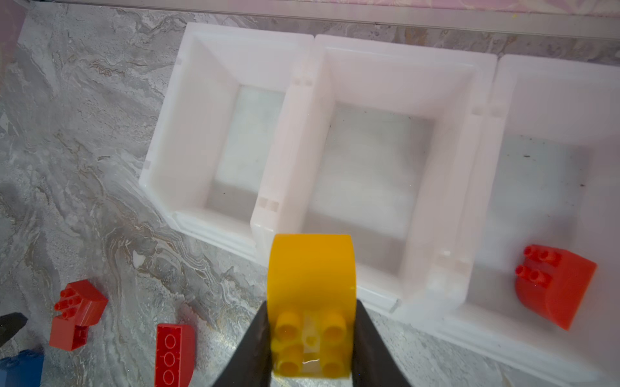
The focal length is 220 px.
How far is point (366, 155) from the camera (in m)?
0.220
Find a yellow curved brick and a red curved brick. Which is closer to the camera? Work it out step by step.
Yellow curved brick: at (312, 274), depth ≈ 7.9 cm
Red curved brick: at (557, 287), depth ≈ 15.1 cm
Comparison: 7.9 < 15.1
Closer to the camera: yellow curved brick
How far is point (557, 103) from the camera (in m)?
0.142
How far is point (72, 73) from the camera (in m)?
0.337
